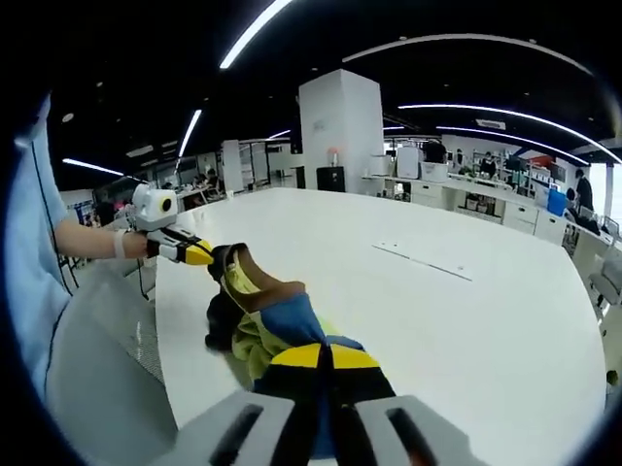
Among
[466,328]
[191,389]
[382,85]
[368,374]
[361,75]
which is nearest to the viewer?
[368,374]

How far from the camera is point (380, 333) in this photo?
0.282 m

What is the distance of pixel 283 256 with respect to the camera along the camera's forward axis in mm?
538

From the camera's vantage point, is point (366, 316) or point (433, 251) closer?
point (366, 316)

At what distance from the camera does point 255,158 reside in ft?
18.194

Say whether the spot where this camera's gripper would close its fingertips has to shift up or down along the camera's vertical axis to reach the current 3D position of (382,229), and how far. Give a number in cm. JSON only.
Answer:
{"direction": "up", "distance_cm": 11.8}

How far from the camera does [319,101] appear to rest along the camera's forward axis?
2.691m

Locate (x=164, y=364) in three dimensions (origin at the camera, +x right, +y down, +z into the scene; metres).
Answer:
(-0.256, 0.189, 0.218)

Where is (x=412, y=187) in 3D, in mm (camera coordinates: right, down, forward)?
(1079, -720, 2204)

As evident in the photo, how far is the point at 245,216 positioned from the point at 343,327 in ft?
2.732

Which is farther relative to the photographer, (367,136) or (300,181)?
(300,181)

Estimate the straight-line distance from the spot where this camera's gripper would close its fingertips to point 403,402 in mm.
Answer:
80

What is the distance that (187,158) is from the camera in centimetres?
497.7

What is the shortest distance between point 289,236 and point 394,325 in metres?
0.470

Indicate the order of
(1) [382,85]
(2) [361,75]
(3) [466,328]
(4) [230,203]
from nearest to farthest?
(3) [466,328]
(4) [230,203]
(2) [361,75]
(1) [382,85]

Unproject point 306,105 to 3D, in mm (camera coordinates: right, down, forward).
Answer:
(-267, -2465, 2900)

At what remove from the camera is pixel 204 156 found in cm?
526.1

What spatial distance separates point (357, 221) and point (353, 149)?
7.753 ft

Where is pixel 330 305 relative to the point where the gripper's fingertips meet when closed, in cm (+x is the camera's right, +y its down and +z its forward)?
(0.4, 4.6, 22.5)

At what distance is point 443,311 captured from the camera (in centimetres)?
30.4

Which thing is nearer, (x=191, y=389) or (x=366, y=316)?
(x=191, y=389)

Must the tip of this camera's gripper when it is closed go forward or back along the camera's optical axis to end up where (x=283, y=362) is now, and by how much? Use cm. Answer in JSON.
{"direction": "back", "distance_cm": 4.2}

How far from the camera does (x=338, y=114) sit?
2.527 m

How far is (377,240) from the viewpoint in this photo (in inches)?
23.41

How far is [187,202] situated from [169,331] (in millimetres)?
5157

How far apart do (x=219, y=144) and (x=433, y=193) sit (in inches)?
239.49

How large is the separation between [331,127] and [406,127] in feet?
11.929
